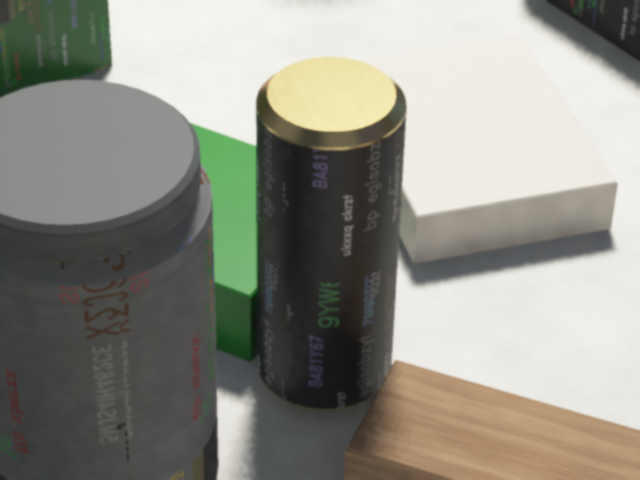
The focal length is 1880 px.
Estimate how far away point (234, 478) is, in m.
0.696
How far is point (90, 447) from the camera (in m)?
0.623
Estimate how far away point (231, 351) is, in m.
0.745
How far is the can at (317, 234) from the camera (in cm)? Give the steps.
Actual span ≈ 5.2 cm
Opposite edges: (256, 234), (399, 234)
Span in the image = 399 - 256 = 143 px
Depth = focal length × actual span / span in the image = 1880 × 5.2 / 143 = 68.4 cm
